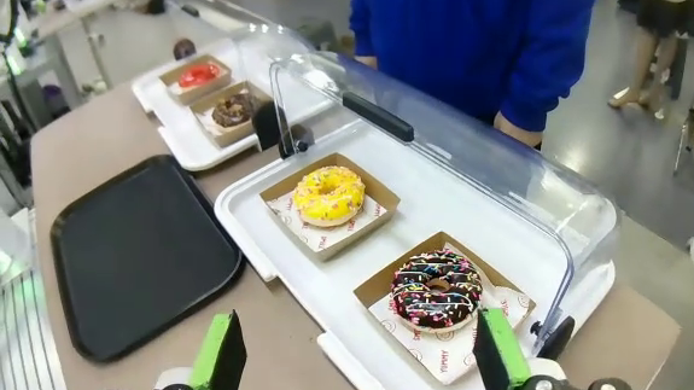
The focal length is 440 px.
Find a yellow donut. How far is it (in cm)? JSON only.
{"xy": [328, 197], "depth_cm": 54.1}
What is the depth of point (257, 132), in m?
0.67
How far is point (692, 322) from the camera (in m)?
1.18
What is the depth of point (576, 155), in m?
1.94
